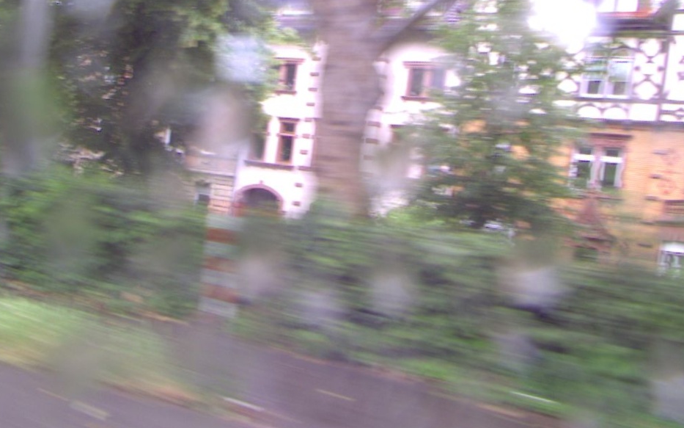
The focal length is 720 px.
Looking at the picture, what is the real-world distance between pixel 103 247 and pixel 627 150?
25296 millimetres

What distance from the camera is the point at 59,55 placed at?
21.3 metres

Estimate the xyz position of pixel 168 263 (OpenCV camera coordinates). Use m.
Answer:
(-2.06, 0.56, 8.54)

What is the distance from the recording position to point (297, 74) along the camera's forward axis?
36957 mm

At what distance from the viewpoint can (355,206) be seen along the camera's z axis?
7.58 metres

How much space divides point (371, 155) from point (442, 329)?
82.4 inches

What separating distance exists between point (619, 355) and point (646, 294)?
653mm

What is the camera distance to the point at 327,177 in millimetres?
7572

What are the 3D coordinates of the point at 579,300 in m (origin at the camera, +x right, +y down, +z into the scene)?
(1.96, 0.69, 5.99)

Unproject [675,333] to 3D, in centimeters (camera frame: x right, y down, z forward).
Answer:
(260, 90, 566)

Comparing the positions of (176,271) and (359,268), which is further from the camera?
(176,271)

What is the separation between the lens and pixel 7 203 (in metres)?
9.50

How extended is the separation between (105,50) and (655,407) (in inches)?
801

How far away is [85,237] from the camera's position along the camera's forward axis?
29.6 feet

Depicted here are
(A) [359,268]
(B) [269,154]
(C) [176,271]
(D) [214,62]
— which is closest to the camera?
(A) [359,268]

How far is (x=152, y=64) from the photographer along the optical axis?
21.3 m

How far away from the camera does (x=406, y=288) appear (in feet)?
21.9

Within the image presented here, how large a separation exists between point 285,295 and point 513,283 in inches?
93.7

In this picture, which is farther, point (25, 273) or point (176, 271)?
point (25, 273)

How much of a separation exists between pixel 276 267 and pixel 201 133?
1950 cm

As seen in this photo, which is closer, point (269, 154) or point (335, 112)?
point (335, 112)

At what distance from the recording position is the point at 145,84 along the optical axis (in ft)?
73.3

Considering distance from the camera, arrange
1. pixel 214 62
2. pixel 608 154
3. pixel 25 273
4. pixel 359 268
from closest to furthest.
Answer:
pixel 359 268, pixel 25 273, pixel 214 62, pixel 608 154
